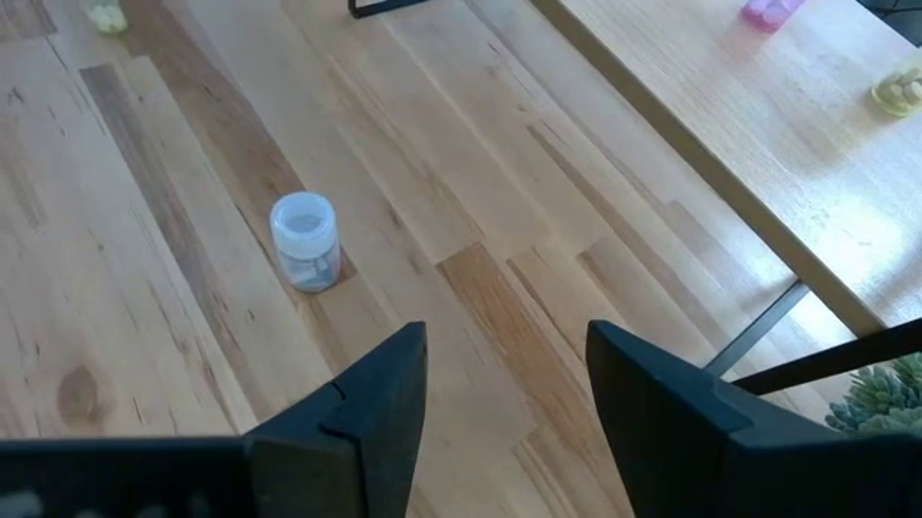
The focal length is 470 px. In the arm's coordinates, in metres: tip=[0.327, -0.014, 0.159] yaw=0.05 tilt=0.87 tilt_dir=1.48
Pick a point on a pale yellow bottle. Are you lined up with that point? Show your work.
Pale yellow bottle: pixel (898, 91)
Where the gripper would land if it went straight down: (439, 442)
Offset right in the image ≈ 0.208 m
Offset up in the image ≈ 0.148 m
Image right, in the arm's axes = (cos(yaw), sin(yaw)) = (cos(0.05), sin(0.05)) = (0.999, 0.050)
Image up, in the arm's axes = (-sin(yaw), cos(yaw)) = (-0.050, 0.999)
Move = offset right * image right + offset up * image up = 0.208 * (0.999, 0.050) + 0.148 * (-0.050, 0.999) = (0.200, 0.158) m
Goal = tip + move = (0.327, -0.014) + (0.200, 0.158) = (0.527, 0.144) m
Distance to move = sqrt(0.200^2 + 0.158^2) = 0.255 m
Lined up (within 0.02 m)? 0.255 >= 0.02, so no
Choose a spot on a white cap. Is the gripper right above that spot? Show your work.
White cap: pixel (303, 222)
Where the gripper would land if it went straight down: (439, 442)
Offset right in the image ≈ -0.079 m
Offset up in the image ≈ 0.096 m
Image right, in the arm's axes = (cos(yaw), sin(yaw)) = (cos(0.05), sin(0.05)) = (0.999, 0.050)
Image up, in the arm's axes = (-sin(yaw), cos(yaw)) = (-0.050, 0.999)
Move = offset right * image right + offset up * image up = -0.079 * (0.999, 0.050) + 0.096 * (-0.050, 0.999) = (-0.084, 0.092) m
Goal = tip + move = (0.327, -0.014) + (-0.084, 0.092) = (0.243, 0.078) m
Distance to move = sqrt((-0.084)^2 + 0.092^2) = 0.125 m
Lined up (within 0.02 m)? 0.125 >= 0.02, so no
